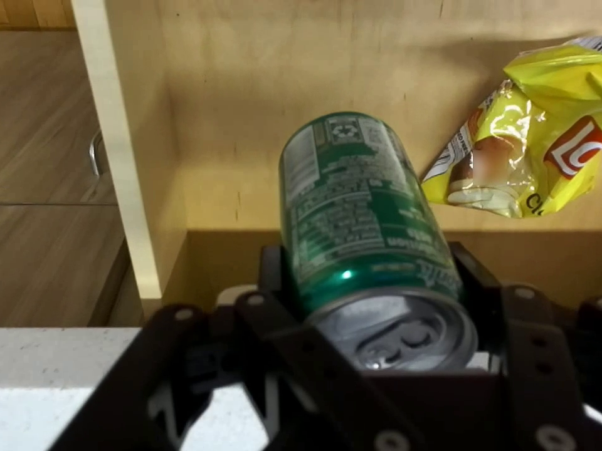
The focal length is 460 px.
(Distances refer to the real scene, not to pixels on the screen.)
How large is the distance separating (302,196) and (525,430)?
0.098 metres

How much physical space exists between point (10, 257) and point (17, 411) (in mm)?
146

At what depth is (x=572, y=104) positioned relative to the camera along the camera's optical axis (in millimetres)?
233

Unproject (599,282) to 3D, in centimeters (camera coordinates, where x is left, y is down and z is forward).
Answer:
(-23.5, 4.6, 37.8)

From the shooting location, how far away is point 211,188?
0.320 metres

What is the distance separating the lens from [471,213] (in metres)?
0.340

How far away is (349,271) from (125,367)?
0.062 metres

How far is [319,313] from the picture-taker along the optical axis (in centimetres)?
12.6

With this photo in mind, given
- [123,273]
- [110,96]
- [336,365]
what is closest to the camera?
[336,365]

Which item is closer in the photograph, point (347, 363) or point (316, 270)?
point (347, 363)

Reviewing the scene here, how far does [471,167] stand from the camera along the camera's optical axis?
10.89 inches

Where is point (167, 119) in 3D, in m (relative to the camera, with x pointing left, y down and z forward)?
(0.083, -0.066, 0.282)

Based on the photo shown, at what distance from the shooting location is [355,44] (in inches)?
10.46

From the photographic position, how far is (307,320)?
128mm

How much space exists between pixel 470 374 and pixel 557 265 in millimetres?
314

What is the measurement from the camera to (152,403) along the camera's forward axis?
0.086 m

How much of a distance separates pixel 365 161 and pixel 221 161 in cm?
16.8

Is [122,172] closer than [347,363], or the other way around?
[347,363]

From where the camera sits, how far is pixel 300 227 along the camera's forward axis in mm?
148

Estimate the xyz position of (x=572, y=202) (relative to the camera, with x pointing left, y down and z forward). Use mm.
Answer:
(-192, -16, 337)

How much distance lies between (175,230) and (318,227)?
188 millimetres

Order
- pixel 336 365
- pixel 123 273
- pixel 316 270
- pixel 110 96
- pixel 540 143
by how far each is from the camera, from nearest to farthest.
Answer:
pixel 336 365
pixel 316 270
pixel 110 96
pixel 540 143
pixel 123 273
